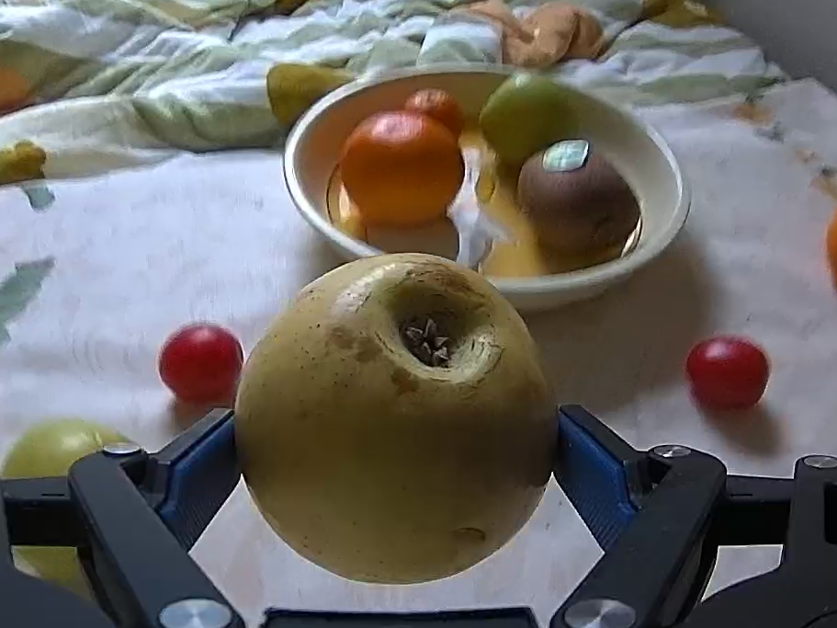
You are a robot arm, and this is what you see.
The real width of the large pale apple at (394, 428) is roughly 5.8 cm.
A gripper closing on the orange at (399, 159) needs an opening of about 5.5 cm.
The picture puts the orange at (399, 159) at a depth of 29.6 cm.
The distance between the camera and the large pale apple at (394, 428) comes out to 10.8 cm.
